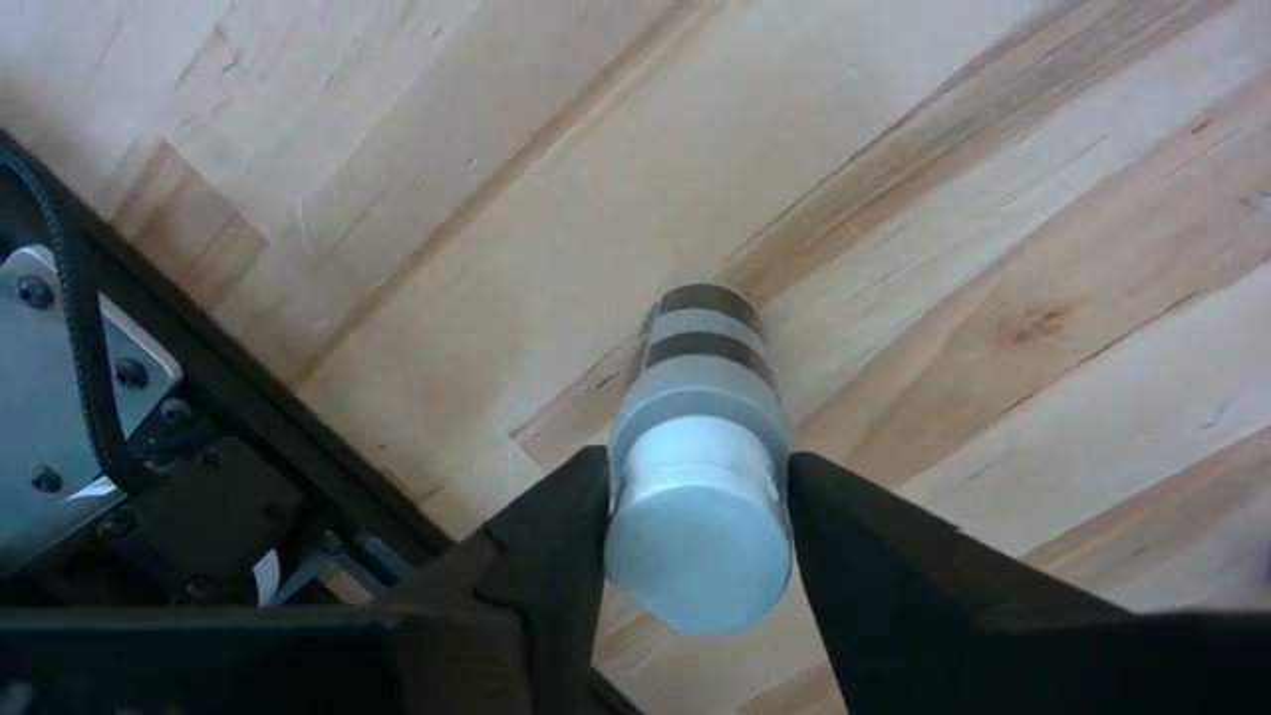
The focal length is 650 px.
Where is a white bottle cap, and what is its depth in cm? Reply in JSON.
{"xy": [700, 535], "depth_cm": 8.8}
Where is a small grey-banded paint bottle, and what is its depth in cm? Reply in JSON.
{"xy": [700, 439], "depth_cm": 9.5}
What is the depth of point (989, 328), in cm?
17.3
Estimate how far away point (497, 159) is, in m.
0.170
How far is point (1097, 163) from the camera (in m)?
0.155
